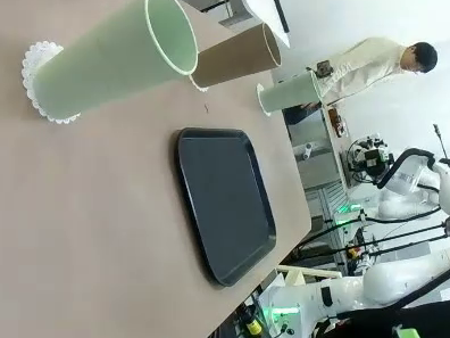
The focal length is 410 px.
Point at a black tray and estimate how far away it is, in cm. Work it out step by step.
Pixel: (226, 197)
Edge pixels: (207, 130), (247, 271)
Size in pixels = √((247 - 207)² + (271 - 130)²) = 147 px
Physical size ≈ 27.2 cm
Distance = focal length · physical size / size in pixels = 410 · 27.2 / 147 = 75.9 cm
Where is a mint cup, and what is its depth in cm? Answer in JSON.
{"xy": [143, 47], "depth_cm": 30.3}
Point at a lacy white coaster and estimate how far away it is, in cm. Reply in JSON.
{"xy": [42, 50], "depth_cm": 36.2}
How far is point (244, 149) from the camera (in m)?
0.93
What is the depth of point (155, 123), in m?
0.58
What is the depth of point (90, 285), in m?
0.37
